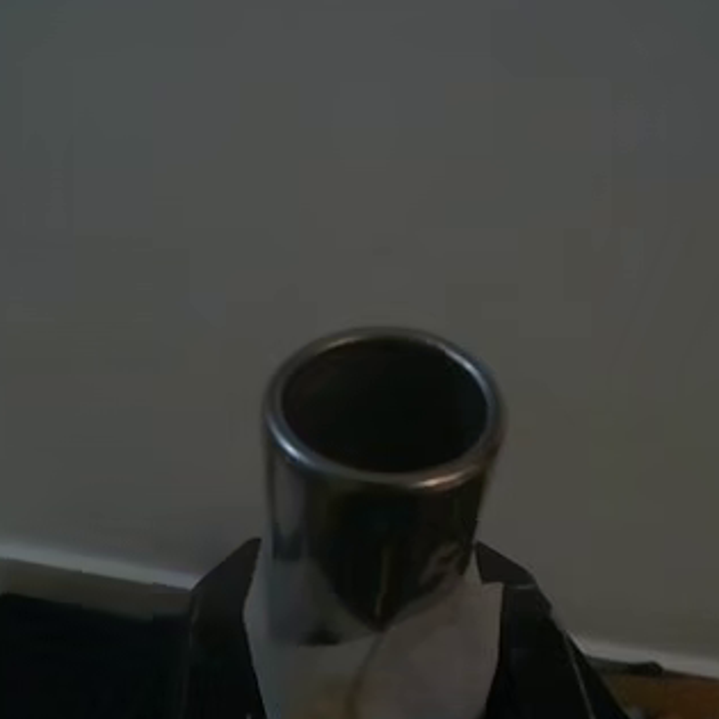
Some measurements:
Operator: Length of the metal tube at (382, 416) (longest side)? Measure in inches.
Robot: I'd say 0.9 inches.
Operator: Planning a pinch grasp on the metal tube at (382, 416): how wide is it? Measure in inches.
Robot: Around 0.6 inches across.
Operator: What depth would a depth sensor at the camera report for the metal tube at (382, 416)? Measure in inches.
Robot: 2.8 inches or so.
